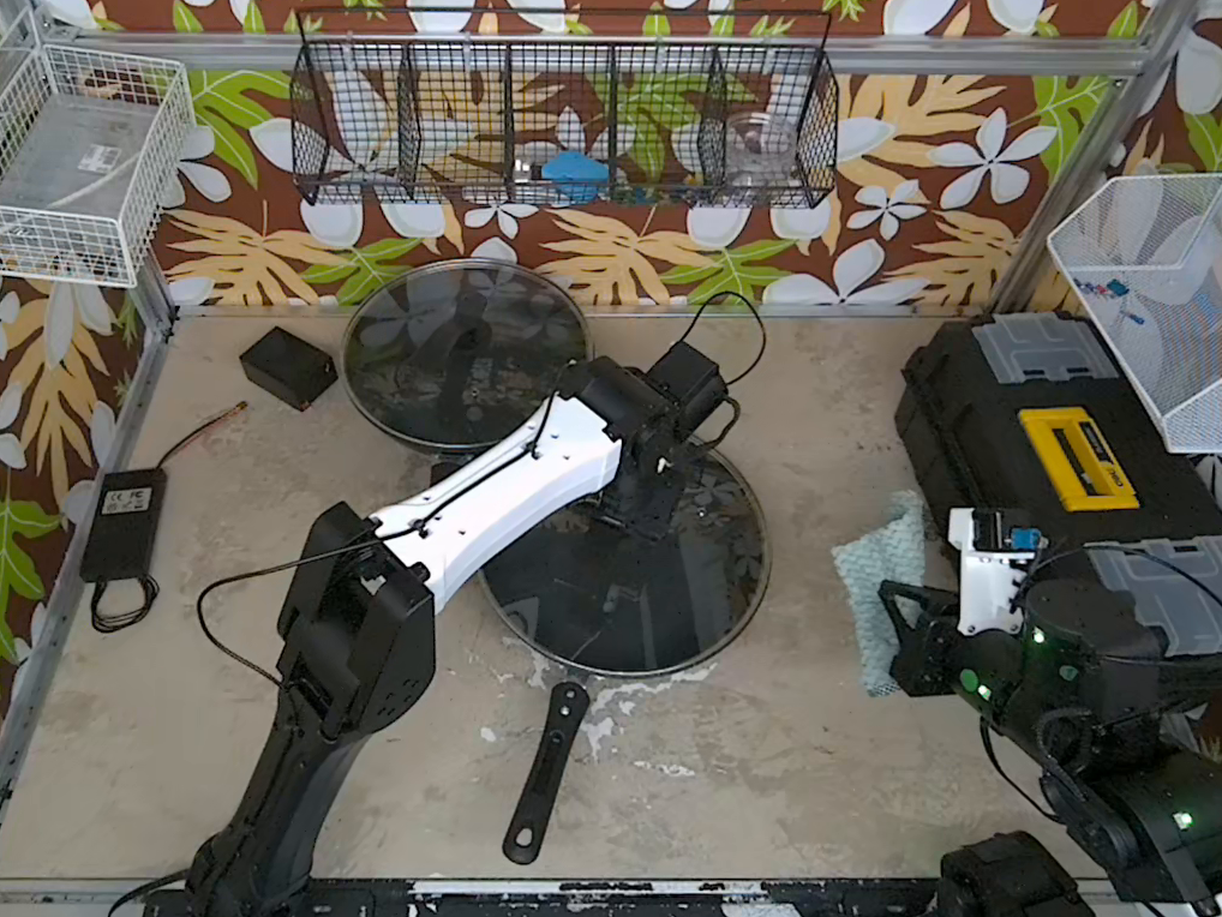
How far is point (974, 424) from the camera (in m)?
0.92
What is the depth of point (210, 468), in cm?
106.9
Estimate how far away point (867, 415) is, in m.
1.12
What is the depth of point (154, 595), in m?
0.96
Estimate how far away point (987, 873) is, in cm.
66.8
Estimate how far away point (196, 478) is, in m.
1.06
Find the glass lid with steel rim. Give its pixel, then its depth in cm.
(610, 597), 94.2 cm
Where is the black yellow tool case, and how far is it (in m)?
(1032, 414), 0.897 m
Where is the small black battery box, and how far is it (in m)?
(295, 372), 1.109 m
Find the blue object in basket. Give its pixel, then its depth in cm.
(579, 175), 95.9 cm
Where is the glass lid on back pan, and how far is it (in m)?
(443, 353), 0.954 m
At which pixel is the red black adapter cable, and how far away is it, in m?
(153, 603), 0.955 m
